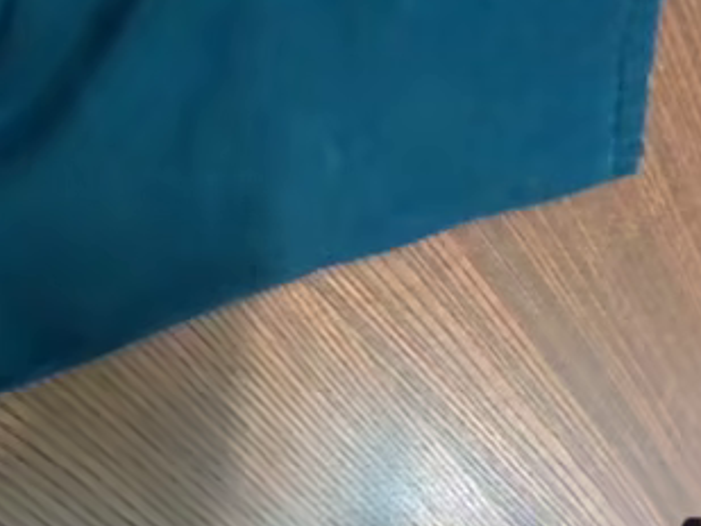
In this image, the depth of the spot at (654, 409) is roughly 26.2 centimetres.
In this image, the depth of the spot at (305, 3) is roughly 14.2 centimetres.
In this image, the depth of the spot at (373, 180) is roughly 16.6 centimetres.
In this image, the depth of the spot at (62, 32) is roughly 10.4 centimetres.
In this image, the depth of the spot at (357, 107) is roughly 15.8 centimetres.
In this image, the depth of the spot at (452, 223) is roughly 18.7 centimetres.
